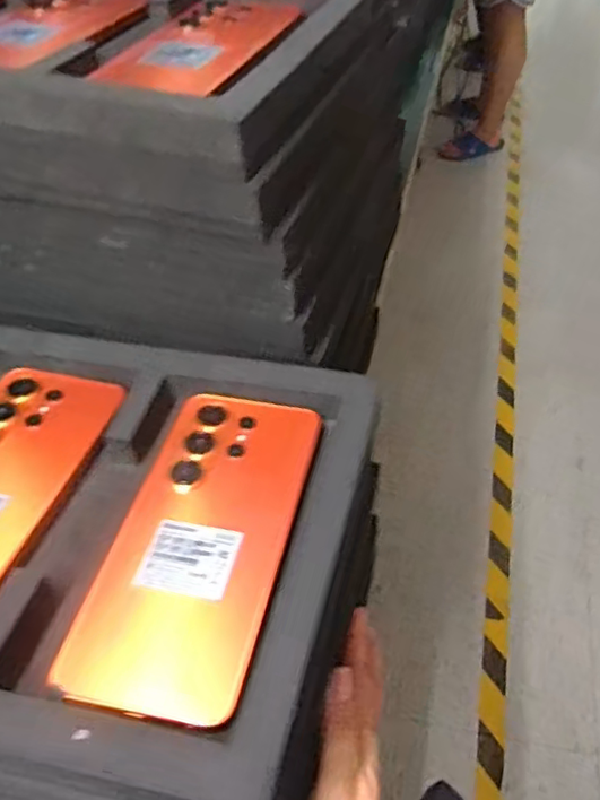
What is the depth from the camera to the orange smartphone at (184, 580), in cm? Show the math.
Edges: (237, 397), (138, 718)
True span across the view ≈ 15.9 cm
Apparent span = √((237 - 138)² + (718 - 397)²) = 336 px
Focal length ≈ 680 px
Distance = focal length · true span / apparent span = 680 · 15.9 / 336 = 32.2 cm
